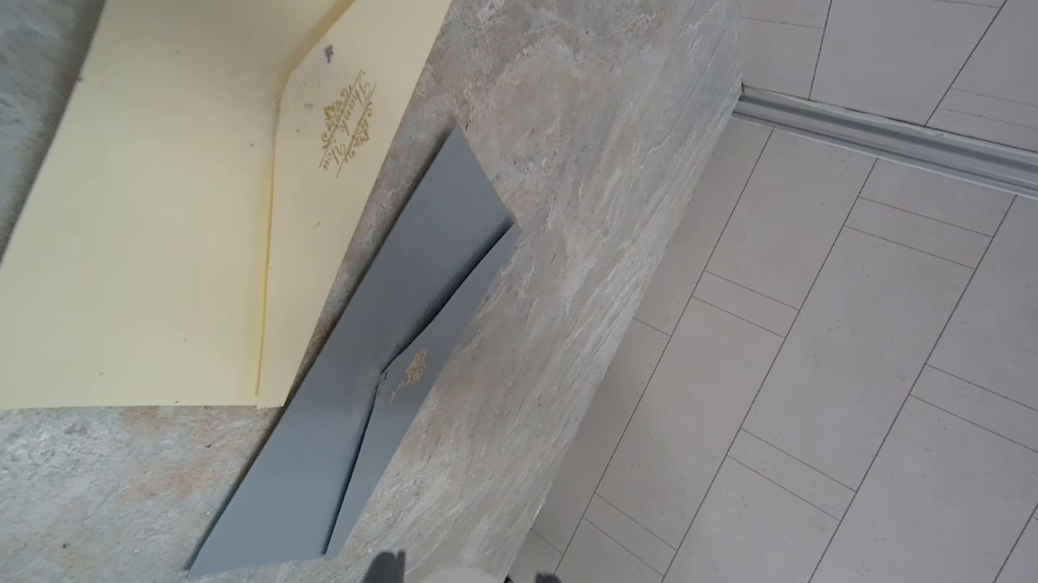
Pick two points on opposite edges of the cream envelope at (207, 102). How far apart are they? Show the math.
True size ≈ 10.2 cm
Endpoints: (87, 56), (379, 168)
Apparent size = √((379 − 87)² + (168 − 56)²) = 313 px
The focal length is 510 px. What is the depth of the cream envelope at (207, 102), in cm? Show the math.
Distance = focal length × true size ÷ apparent size = 510 × 10.2 ÷ 313 = 16.6 cm
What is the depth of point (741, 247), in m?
0.71
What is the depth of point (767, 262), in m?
0.69
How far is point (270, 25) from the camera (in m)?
0.15
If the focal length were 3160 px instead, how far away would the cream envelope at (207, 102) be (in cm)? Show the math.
Distance = focal length × true size ÷ apparent size = 3160 × 10.2 ÷ 313 = 103.0 cm
